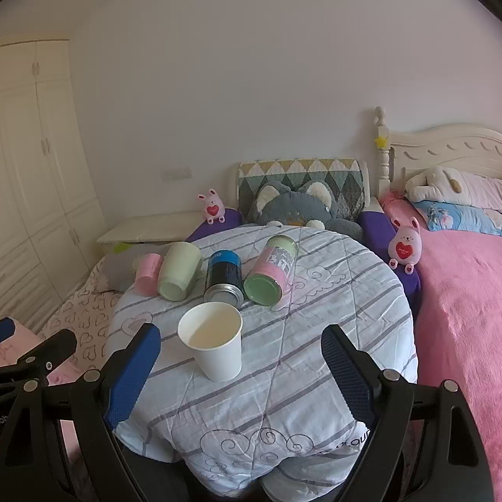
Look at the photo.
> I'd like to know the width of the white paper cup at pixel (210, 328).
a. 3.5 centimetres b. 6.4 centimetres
b
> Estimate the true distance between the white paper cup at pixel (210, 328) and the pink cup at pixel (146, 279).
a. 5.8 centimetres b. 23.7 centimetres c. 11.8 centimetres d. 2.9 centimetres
b
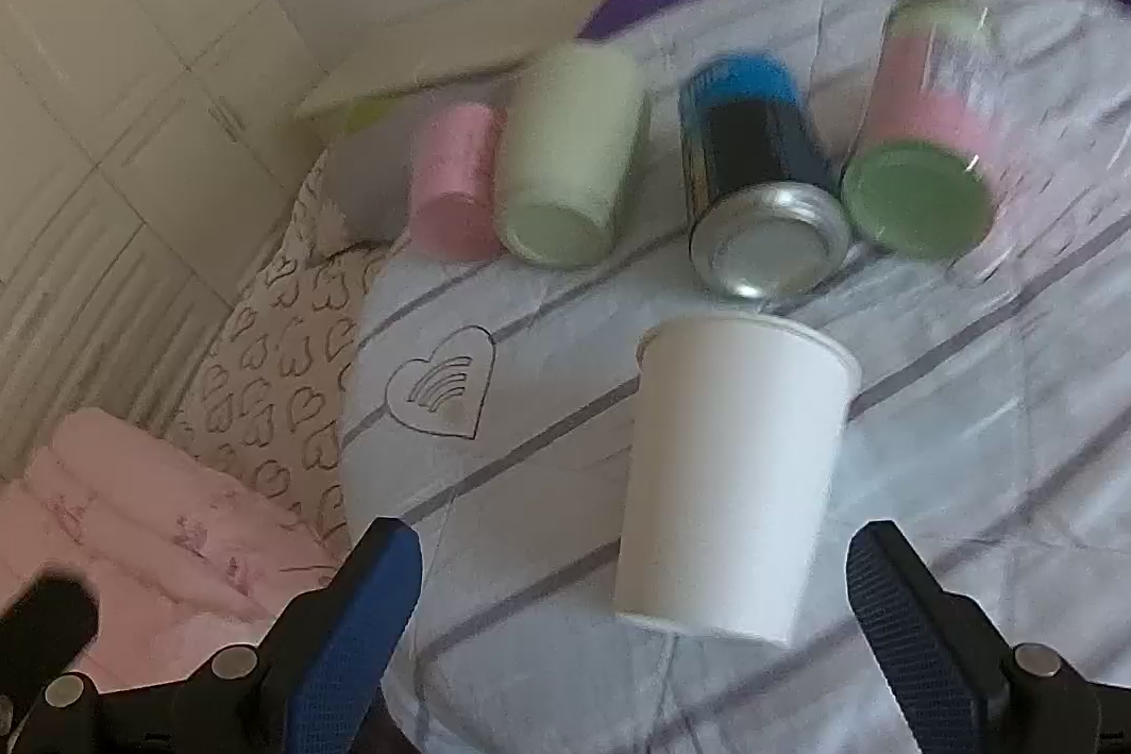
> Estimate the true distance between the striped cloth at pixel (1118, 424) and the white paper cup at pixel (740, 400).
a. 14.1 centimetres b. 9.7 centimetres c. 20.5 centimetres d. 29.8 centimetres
a
